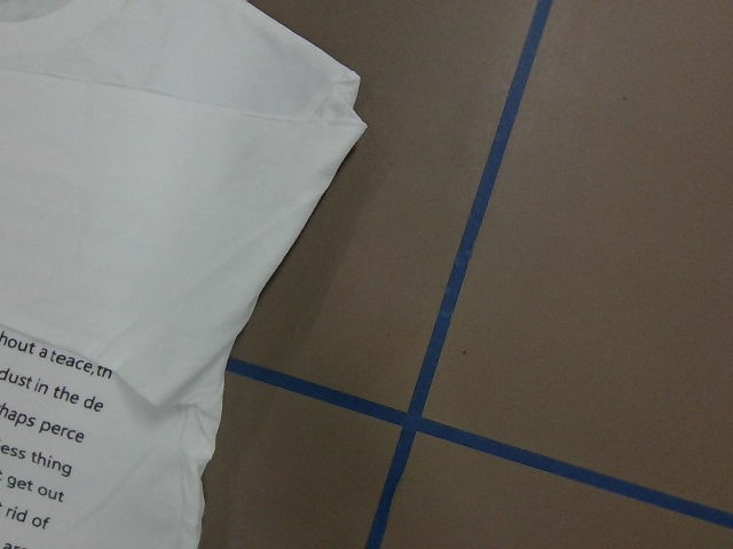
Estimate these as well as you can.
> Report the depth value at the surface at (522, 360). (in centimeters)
36.8
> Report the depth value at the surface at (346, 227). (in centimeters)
37.4
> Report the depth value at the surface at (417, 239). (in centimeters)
37.3
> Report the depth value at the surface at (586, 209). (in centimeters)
37.4
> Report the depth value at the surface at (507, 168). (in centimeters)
37.6
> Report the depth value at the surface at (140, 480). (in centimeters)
35.9
